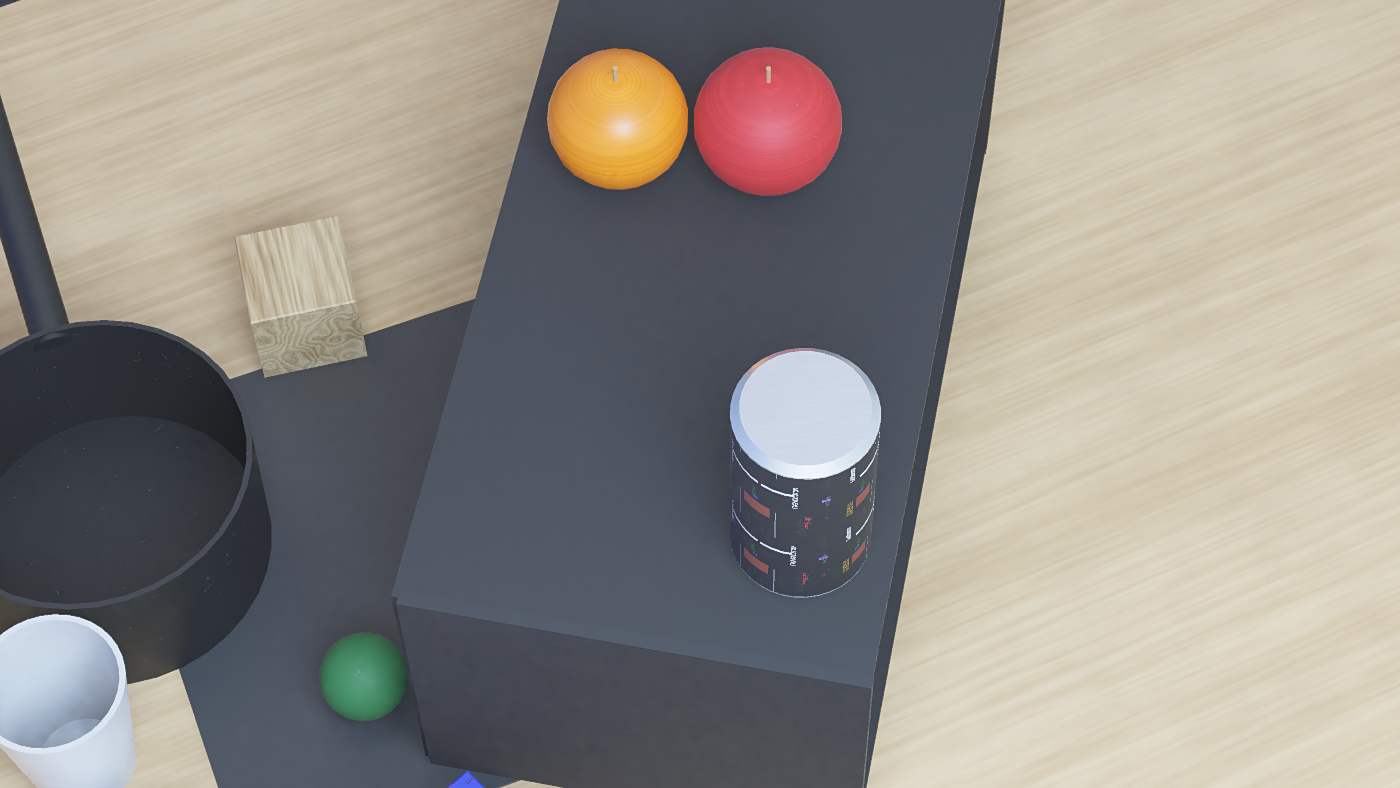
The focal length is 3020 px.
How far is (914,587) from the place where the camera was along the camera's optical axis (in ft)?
5.30

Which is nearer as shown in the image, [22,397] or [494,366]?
[494,366]

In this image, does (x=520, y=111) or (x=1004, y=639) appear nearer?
(x=1004, y=639)

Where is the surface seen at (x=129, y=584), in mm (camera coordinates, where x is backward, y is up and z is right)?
(-1614, -102, -305)

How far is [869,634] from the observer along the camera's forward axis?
1.40 meters

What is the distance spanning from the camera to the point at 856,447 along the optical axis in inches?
51.47

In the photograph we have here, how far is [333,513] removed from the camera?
1640 millimetres

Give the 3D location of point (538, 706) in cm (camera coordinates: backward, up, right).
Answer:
(-147.4, -15.2, -7.9)

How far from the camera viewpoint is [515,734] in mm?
1510

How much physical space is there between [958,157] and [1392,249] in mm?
327

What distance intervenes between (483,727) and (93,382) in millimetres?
307

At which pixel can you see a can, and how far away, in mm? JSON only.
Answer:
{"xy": [803, 471], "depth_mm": 1303}

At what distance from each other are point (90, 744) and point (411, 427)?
280mm

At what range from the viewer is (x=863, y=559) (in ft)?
4.61

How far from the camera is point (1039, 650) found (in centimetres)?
159.6

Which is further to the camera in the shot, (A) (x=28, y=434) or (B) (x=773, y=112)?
(A) (x=28, y=434)

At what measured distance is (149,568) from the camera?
161.9 centimetres

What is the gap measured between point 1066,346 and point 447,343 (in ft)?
1.14

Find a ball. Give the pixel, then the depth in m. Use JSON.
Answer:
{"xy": [363, 676], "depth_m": 1.542}
